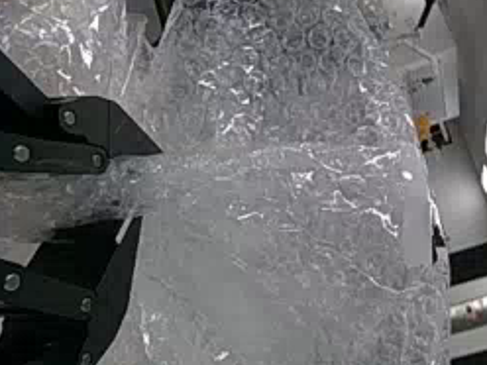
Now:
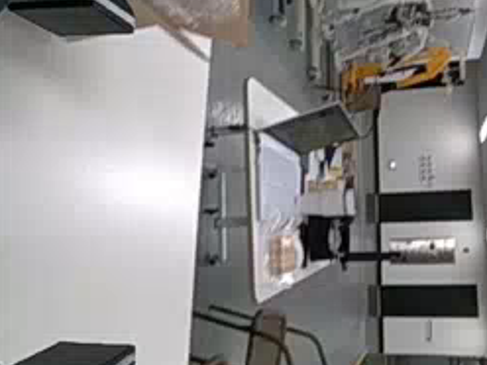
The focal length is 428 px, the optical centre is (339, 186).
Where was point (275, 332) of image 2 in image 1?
out of view
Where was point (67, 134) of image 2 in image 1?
out of view
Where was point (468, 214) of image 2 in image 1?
out of view
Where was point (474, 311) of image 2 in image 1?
out of view
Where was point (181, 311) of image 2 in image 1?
out of view
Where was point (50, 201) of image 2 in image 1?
out of view
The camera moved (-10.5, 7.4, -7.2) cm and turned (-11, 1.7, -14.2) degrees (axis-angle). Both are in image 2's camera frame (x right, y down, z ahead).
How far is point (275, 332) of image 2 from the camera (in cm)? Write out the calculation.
Match in image 1: out of view, so can't triangulate
Depth: about 192.7 cm
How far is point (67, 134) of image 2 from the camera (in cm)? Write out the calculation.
Match in image 1: out of view, so can't triangulate
Depth: about 37.6 cm
